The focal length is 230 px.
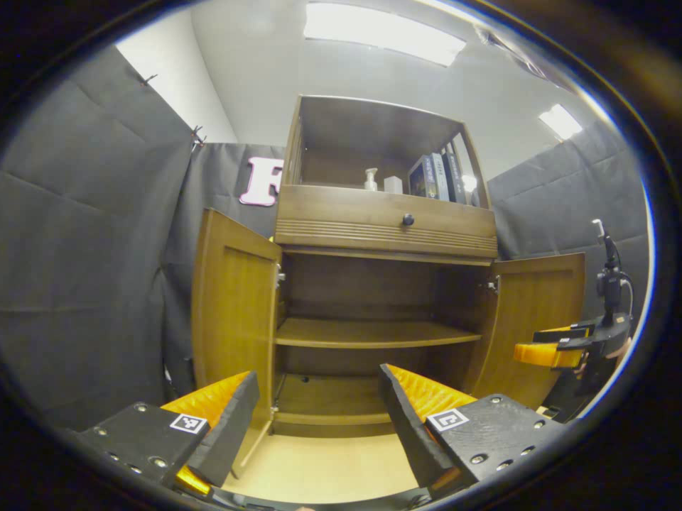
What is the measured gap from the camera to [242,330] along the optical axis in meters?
0.28

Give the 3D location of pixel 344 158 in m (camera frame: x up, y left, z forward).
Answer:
(0.455, -0.026, 0.864)

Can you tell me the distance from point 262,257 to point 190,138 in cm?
130.7

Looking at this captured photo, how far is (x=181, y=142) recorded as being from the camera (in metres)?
0.93

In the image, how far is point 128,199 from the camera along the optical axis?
64.8 centimetres

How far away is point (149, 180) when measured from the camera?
30.04 inches

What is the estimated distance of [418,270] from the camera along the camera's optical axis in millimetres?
852

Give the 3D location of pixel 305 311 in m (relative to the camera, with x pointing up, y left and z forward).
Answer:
(-0.225, 0.124, 0.774)

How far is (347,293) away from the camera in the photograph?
802 millimetres

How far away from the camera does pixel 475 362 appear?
0.47 m

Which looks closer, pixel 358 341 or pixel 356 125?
pixel 358 341

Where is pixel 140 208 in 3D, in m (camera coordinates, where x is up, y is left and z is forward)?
(0.266, 0.931, 0.736)

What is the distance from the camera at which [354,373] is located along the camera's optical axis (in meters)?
0.79

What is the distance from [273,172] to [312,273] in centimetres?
70.9

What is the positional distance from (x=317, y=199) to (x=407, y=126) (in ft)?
1.71

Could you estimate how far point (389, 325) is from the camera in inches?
26.82

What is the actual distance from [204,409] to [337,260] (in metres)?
0.75

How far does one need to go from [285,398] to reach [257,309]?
0.47 m

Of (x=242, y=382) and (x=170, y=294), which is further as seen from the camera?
(x=170, y=294)

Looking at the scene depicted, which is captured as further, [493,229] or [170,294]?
[170,294]

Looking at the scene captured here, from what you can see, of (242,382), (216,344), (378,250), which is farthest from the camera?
(378,250)

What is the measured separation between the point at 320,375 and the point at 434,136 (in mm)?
1130

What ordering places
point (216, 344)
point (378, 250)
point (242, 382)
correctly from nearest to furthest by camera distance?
point (242, 382), point (216, 344), point (378, 250)
